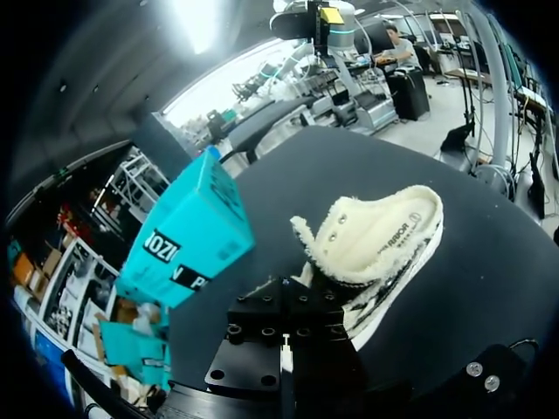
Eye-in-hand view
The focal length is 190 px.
Q1. Hey, which is nearer the camera, point (x=160, y=102) or point (x=283, y=165)?
1. point (x=283, y=165) 2. point (x=160, y=102)
A1. 1.

Q2. How far off is point (x=348, y=344) from point (x=202, y=78)?
1. 5.56 metres 2. 3.14 metres
A2. 1.

Q3. Does point (x=374, y=90) lie beyond 0.8 metres of the camera?
1. Yes 2. No
A3. 1.

Q4. What's the range from the camera to point (x=144, y=302)?
1. 2.92 metres 2. 1.38 metres 3. 0.95 metres 4. 2.01 metres
A4. 2.

Q5. Camera-to-point (x=203, y=67) range?
1. 1.53 metres 2. 3.33 metres
A5. 2.

Q6. I wonder if point (x=202, y=78) is further away from the camera than point (x=348, y=344).
1. Yes 2. No
A6. 1.

